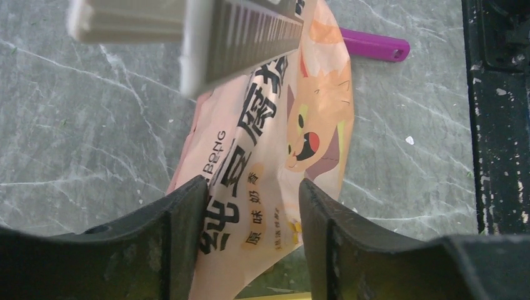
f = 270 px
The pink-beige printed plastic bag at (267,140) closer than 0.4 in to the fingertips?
no
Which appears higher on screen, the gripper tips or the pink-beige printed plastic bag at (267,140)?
the pink-beige printed plastic bag at (267,140)
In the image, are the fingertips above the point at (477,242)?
yes
